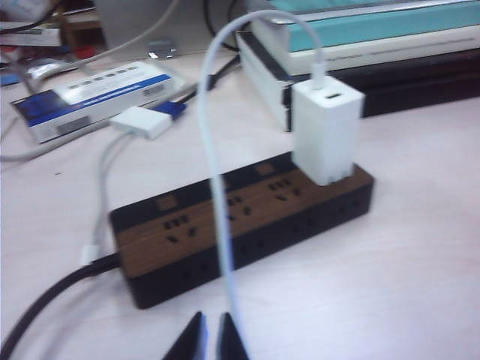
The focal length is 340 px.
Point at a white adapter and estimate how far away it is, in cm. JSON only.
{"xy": [325, 115], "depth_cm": 22.5}
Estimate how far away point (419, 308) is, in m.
0.21
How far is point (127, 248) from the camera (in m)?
0.22
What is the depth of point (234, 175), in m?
0.28
